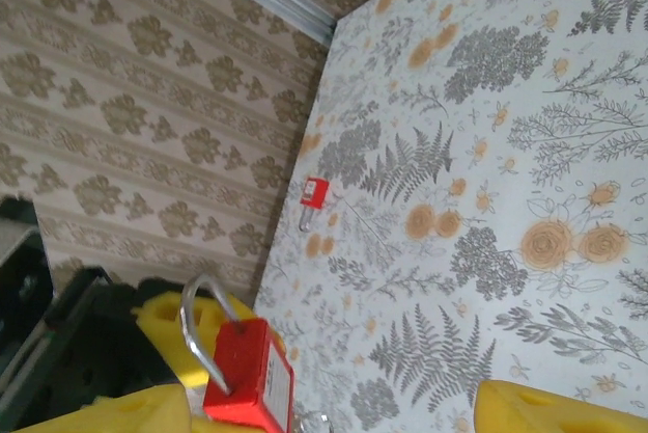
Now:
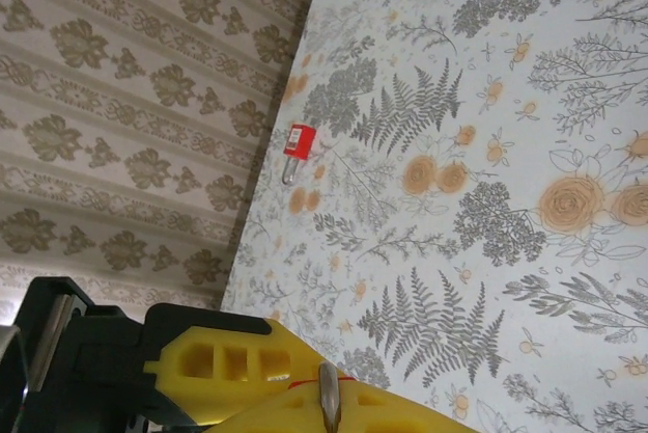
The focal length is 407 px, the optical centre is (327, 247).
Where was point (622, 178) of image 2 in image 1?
[586, 222]
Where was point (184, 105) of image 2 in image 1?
[210, 162]
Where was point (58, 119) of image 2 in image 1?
[103, 179]
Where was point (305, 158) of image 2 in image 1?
[319, 207]
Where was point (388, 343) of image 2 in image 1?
[396, 373]
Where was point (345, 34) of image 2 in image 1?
[353, 99]
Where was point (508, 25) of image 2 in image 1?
[489, 94]
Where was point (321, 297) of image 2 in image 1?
[336, 333]
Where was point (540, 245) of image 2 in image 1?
[523, 281]
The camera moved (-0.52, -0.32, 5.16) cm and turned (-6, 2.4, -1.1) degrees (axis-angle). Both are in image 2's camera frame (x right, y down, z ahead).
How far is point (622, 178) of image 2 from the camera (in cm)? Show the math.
Same point in image 1: (586, 222)
Lens distortion: small
Without the rotation = (586, 222) rotated by (6, -2.4, 1.1) degrees = (566, 185)
Shift in x = 566 - 622 = -56 px
Pixels from centre = 566 - 327 = 239 px
Depth = (focal length * move right - pixels from centre * move ahead) / shift = (407 * (-0.52) - 239 * 5.16) / (-56) = (-211.64 - 1233.24) / (-56) = -1444.88 / (-56) = 25.8 cm
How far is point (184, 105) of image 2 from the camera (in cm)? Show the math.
Same point in image 1: (210, 162)
Lens distortion: small
Without the rotation = (210, 162) rotated by (6, -2.4, 1.1) degrees = (190, 112)
Shift in y = 112 - 105 = 7 px, too small to triangulate
Depth: about 67.3 cm
